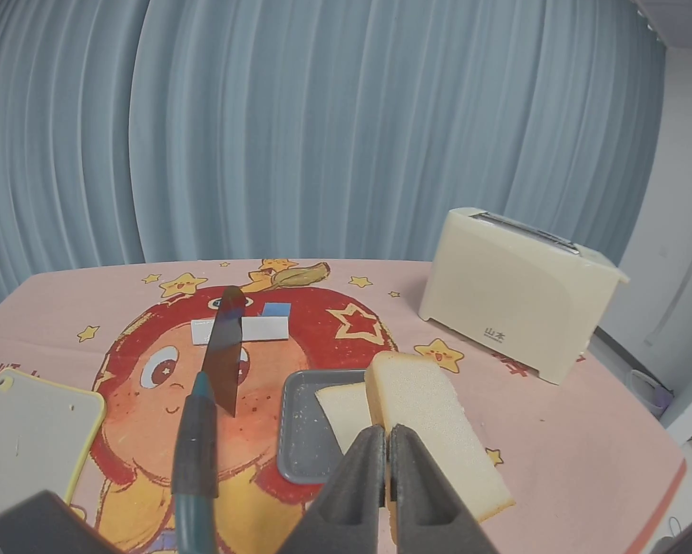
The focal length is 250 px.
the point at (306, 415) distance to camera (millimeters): 193
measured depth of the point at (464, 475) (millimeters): 67
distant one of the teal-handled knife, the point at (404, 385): teal-handled knife
